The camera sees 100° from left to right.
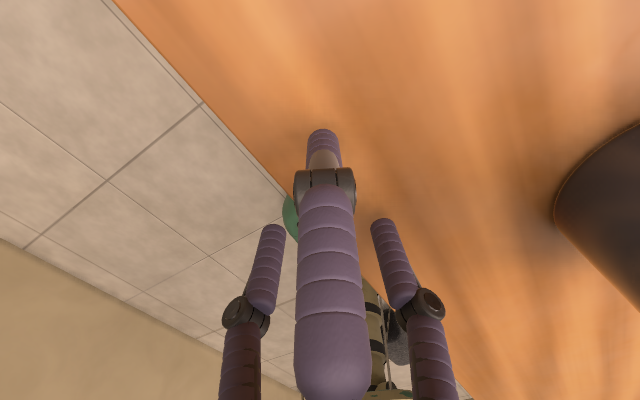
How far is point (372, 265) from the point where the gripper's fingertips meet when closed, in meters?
0.074

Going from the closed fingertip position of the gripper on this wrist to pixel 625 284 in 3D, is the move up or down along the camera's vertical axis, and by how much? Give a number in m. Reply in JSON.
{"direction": "down", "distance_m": 0.028}

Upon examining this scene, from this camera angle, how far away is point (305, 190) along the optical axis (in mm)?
70

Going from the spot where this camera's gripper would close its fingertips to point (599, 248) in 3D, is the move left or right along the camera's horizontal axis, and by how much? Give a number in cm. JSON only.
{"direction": "right", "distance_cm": 12.8}

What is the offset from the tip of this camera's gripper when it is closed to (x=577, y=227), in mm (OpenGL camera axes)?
(128, -5, -5)

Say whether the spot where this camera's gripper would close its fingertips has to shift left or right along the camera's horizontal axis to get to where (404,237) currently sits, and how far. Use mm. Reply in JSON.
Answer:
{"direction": "right", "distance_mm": 50}

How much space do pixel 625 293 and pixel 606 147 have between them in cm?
6.7

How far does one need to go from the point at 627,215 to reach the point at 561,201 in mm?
32

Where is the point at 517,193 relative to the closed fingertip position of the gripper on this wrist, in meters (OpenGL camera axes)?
(0.107, 0.012, -0.019)

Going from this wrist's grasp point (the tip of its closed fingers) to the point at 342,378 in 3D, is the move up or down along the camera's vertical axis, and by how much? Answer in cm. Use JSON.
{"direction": "down", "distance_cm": 1.9}

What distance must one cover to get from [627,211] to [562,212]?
0.033m

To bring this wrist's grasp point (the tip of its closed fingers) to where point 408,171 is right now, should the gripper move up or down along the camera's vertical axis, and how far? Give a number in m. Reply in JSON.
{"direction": "up", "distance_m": 0.024}

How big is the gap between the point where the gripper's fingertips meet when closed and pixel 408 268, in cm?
4.4

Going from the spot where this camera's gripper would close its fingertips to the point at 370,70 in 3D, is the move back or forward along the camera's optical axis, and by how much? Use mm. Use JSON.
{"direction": "back", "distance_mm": 20}

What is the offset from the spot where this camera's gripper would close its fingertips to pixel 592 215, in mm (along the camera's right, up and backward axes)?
(126, 1, 4)

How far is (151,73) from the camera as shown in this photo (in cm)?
94.4

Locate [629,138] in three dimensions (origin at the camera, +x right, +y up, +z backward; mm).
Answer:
(140, 28, -123)

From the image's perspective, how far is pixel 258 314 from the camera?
0.112 meters

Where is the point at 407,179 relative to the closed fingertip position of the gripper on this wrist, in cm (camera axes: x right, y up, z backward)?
(4.3, 2.0, -1.3)

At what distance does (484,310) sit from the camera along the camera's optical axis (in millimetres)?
222
